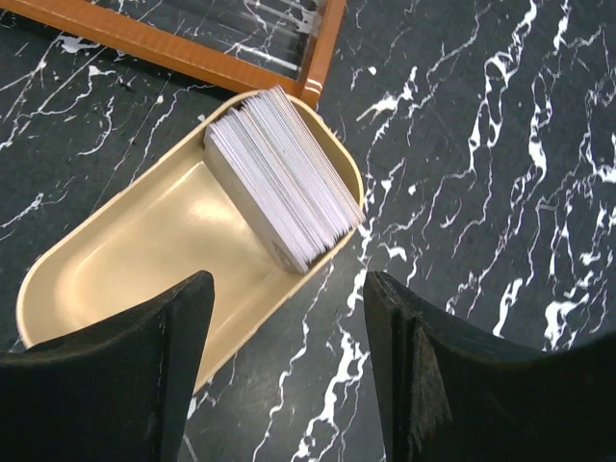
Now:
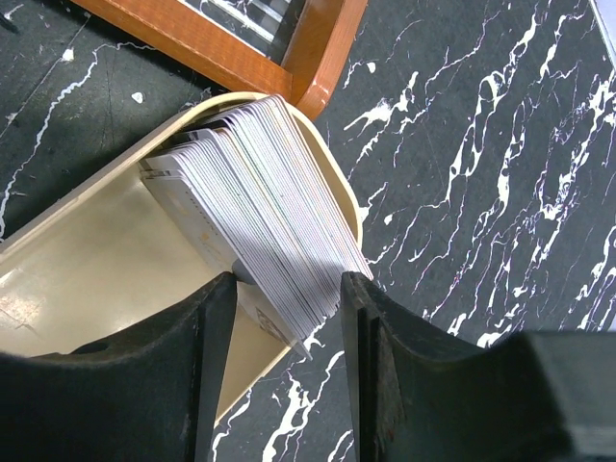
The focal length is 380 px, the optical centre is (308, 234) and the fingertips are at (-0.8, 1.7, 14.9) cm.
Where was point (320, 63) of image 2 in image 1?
[310, 65]
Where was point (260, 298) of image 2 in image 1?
[270, 230]
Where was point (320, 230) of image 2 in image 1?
[315, 175]
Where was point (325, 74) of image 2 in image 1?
[314, 72]
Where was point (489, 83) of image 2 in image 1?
[495, 64]
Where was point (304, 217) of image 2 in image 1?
[302, 166]
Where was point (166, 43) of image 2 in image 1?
[210, 76]
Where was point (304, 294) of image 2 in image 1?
[305, 224]
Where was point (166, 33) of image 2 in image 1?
[208, 69]
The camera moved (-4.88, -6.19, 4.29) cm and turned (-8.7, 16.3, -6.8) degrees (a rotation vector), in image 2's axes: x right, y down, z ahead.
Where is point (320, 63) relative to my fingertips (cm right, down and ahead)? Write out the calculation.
Match in image 1: (310, 65)
Lens distortion: small
Corrected for the turn = (310, 65) rotated by (8.7, -16.3, 6.8) degrees = (221, -23)
Parallax in x = 221 − 320 = -99 px
Pixels from centre = 221 − 308 = -87 px
Depth = (focal length × move right − pixels from centre × move ahead) / parallax = (380 × (-4.88) − (-87) × 4.29) / (-99) = (-1854.4 − (-373.23)) / (-99) = -1481.17 / (-99) = 15.0 cm
Right of the camera = (x − centre x) × depth / focal length = (320 − 308) × 15.0 / 380 = 0.5 cm
Down from the camera = (y − centre y) × depth / focal length = (63 − 234) × 15.0 / 380 = -6.8 cm
Offset = (right, down, depth) − fingertips = (0.5, -6.8, 15.0) − (-0.8, 1.7, 14.9) = (1.3, -8.5, 0.1) cm
Between the fingers? no
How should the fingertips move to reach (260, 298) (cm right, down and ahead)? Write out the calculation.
Match in image 1: (270, 230)
Lens distortion: small
Corrected for the turn = (270, 230) rotated by (8.7, -16.3, 6.8) degrees = (157, 157)
Parallax in y = 157 − 298 = -141 px
Pixels from centre = 157 − 234 = -77 px
Depth = (focal length × move down − pixels from centre × move ahead) / parallax = (380 × (-6.19) − (-77) × 4.29) / (-141) = (-2352.2 − (-330.33)) / (-141) = -2021.87 / (-141) = 14.3 cm
Right of the camera = (x − centre x) × depth / focal length = (260 − 308) × 14.3 / 380 = -1.8 cm
Down from the camera = (y − centre y) × depth / focal length = (298 − 234) × 14.3 / 380 = 2.4 cm
Offset = (right, down, depth) − fingertips = (-1.8, 2.4, 14.3) − (-0.8, 1.7, 14.9) = (-1.0, 0.7, -0.6) cm
Between the fingers? yes
